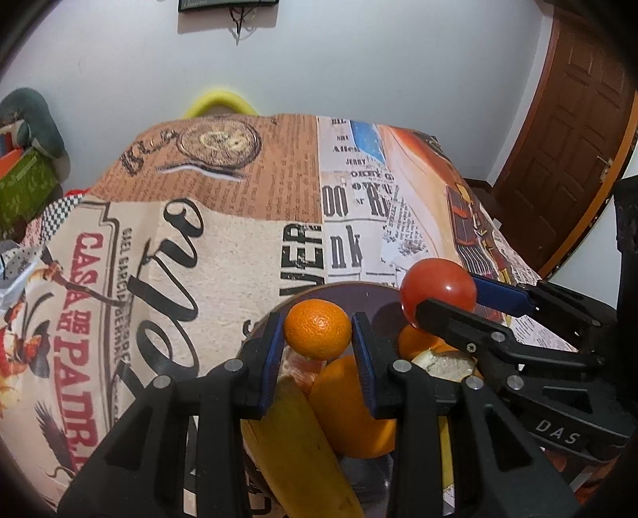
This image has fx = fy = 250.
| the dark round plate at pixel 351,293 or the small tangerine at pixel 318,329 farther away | the dark round plate |
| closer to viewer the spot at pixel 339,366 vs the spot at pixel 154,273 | the spot at pixel 339,366 |
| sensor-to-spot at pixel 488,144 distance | 143 cm |
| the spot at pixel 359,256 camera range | 25 cm |
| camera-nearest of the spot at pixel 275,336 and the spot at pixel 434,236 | the spot at pixel 275,336 |
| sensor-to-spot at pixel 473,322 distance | 9 cm |
